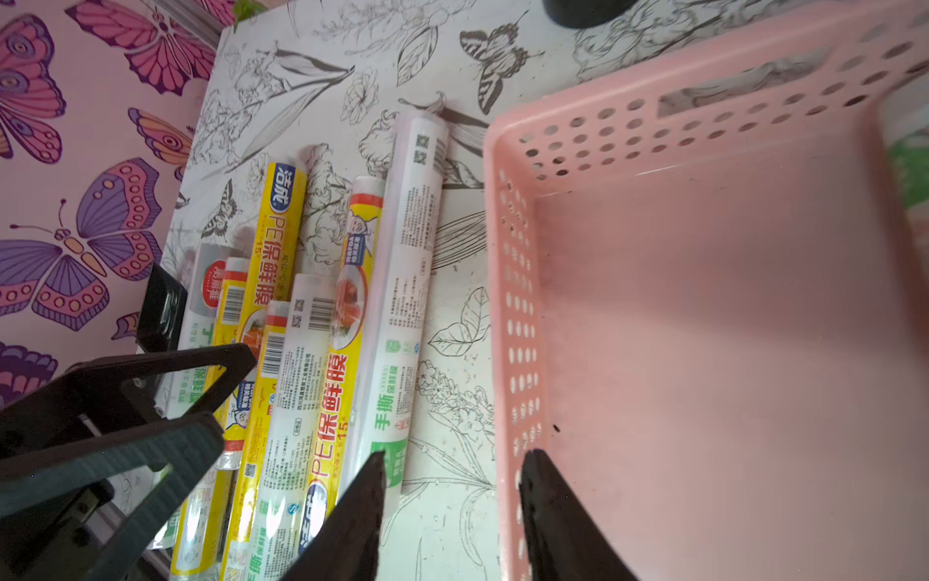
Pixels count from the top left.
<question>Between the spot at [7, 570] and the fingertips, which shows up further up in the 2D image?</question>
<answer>In the 2D image, the fingertips appear further up.</answer>
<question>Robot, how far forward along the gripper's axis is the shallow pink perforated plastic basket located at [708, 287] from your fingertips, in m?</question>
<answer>Estimated 0.120 m.</answer>
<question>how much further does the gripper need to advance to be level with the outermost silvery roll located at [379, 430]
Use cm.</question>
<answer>The outermost silvery roll located at [379, 430] is 10.9 cm ahead.</answer>
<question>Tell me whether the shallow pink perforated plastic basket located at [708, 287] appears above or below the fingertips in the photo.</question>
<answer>The shallow pink perforated plastic basket located at [708, 287] appears above the fingertips in the photo.</answer>
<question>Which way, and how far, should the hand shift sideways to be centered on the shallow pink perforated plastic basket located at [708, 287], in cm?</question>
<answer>15.6 cm right, roughly.</answer>
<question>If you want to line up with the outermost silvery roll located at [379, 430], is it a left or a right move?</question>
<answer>I'm going with left.</answer>
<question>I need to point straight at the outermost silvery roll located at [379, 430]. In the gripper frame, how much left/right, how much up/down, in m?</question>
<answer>The sideways and vertical offset from the gripper's axis to the outermost silvery roll located at [379, 430] is 0.059 m left and 0.110 m down.</answer>
